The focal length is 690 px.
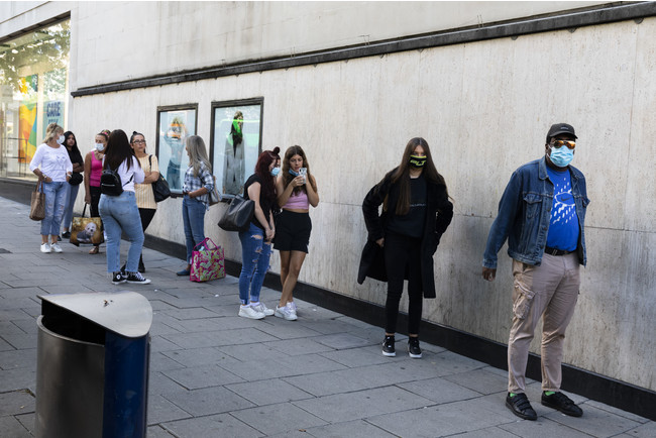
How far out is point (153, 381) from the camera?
4.91 meters

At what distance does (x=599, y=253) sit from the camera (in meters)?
5.18

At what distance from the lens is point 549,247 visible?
190 inches

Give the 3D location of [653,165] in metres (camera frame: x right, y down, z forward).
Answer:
(2.27, -0.38, 4.85)

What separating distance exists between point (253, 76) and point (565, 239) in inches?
219

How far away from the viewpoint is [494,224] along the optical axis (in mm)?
5000

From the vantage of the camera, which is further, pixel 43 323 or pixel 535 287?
pixel 535 287

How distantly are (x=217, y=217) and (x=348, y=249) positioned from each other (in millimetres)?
2945

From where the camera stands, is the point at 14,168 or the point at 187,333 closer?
the point at 187,333

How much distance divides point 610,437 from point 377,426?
1.50 metres

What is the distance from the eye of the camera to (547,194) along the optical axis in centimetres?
480

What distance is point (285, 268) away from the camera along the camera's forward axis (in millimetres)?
7312

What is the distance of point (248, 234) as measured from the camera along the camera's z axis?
7008 millimetres

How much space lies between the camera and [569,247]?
4.84m

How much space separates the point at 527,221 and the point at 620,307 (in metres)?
1.00

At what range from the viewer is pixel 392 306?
6.14m

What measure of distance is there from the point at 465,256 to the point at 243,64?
4781 millimetres

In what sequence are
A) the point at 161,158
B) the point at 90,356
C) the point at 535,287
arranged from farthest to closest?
1. the point at 161,158
2. the point at 535,287
3. the point at 90,356

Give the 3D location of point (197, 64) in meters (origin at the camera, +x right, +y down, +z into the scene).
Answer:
(-2.00, -2.37, 10.60)

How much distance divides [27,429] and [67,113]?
12510 millimetres

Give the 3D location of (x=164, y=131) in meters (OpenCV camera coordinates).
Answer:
(-2.69, -1.43, 11.37)

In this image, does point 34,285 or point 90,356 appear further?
point 34,285

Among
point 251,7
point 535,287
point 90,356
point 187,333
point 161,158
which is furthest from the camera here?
point 161,158
